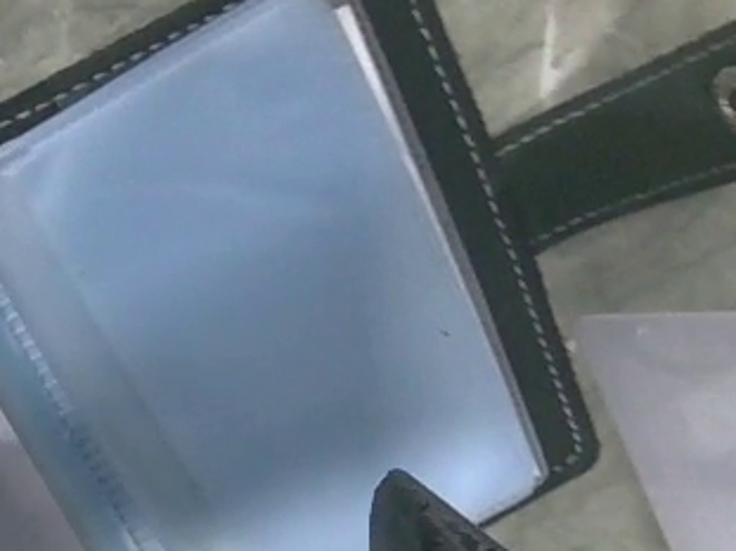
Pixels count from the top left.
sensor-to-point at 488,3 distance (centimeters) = 17
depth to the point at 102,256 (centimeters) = 15
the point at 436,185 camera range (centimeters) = 16
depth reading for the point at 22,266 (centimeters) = 14
